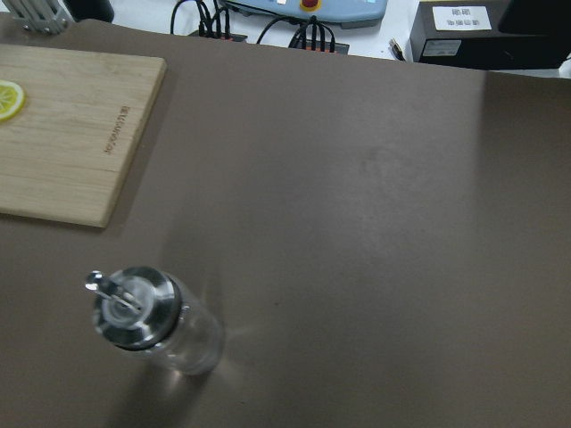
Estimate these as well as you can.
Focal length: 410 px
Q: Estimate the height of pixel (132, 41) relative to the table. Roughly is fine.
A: 0 centimeters.
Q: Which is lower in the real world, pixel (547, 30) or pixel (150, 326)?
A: Pixel (547, 30).
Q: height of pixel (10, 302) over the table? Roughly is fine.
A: 0 centimeters.
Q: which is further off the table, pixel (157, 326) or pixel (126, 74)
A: Pixel (157, 326).
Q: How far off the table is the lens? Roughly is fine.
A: 42 centimeters.
